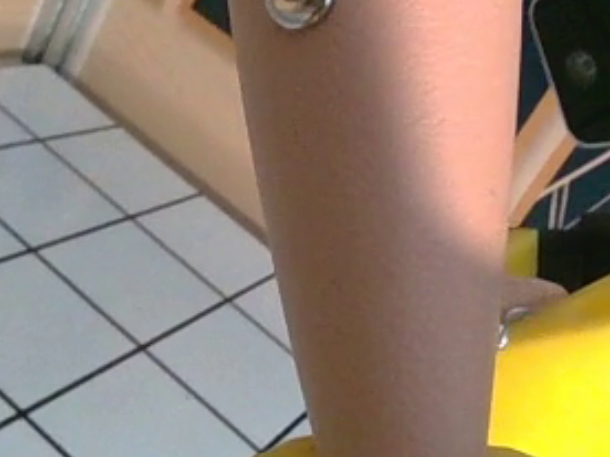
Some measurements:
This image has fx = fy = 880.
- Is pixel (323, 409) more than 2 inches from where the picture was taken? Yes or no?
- yes
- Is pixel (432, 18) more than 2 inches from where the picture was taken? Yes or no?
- yes
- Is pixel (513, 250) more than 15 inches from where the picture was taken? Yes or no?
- no
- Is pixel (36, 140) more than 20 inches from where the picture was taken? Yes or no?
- yes
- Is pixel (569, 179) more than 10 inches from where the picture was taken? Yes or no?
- yes
